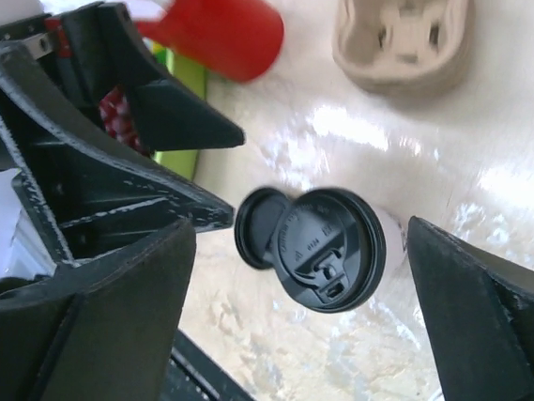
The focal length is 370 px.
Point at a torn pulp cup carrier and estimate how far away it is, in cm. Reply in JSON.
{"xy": [404, 13], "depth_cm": 32.2}
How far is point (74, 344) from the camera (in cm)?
7.1
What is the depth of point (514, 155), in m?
0.307
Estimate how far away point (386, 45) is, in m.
0.330
